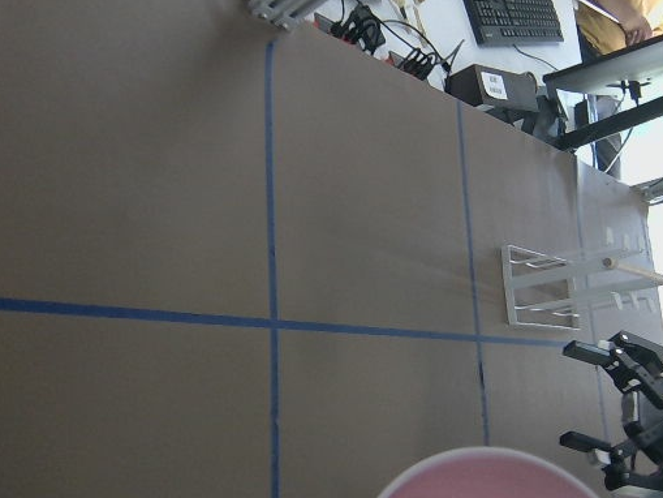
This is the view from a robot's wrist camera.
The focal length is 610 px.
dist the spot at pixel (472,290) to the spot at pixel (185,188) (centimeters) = 50.2
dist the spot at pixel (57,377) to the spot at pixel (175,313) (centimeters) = 12.3
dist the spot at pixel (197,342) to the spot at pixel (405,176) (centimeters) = 42.6
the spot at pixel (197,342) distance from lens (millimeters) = 582
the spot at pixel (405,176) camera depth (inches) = 34.6
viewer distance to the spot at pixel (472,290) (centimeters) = 93.5
